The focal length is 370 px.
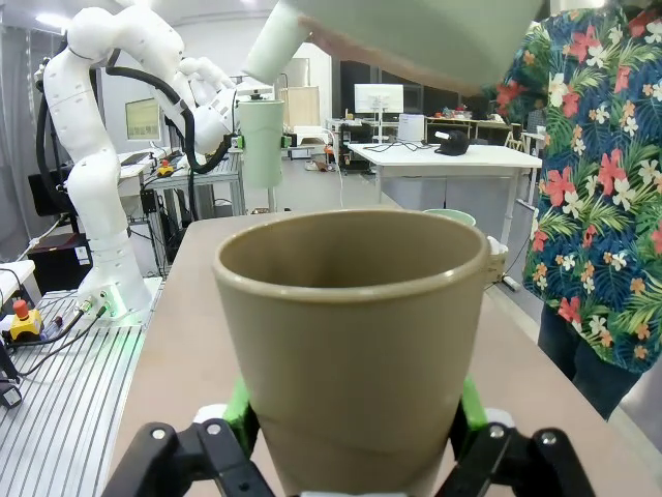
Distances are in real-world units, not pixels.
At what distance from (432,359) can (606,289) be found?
0.587m

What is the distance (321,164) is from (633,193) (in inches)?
219.28

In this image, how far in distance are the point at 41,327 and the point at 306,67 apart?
5628 mm

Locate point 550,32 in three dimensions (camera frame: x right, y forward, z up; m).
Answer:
(0.398, 0.499, 0.415)

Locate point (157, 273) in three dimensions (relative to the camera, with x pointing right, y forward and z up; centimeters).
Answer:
(-123.8, 245.9, -8.5)

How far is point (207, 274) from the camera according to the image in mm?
738

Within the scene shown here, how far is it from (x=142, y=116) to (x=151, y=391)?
10.259 ft

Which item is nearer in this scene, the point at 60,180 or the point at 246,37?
the point at 60,180

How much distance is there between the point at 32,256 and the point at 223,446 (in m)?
2.567

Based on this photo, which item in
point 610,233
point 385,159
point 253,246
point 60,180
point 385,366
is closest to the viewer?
point 385,366

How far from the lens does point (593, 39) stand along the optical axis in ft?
1.362

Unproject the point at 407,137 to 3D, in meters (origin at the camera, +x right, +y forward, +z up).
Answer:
(1.039, 4.834, 1.709)

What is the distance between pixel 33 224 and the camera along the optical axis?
3.545 metres

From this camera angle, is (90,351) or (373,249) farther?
(90,351)

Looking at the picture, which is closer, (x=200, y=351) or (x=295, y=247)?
(x=295, y=247)

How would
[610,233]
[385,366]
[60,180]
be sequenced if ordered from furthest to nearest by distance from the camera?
[60,180]
[610,233]
[385,366]

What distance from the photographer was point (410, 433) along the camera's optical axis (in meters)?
0.091

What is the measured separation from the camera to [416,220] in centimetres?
12.4

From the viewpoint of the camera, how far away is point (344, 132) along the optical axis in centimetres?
524.3

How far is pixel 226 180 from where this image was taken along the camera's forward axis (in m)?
2.271

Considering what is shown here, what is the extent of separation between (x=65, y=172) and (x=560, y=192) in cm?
294.0

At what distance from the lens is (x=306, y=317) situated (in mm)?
74

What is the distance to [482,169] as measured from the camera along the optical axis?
180.4cm
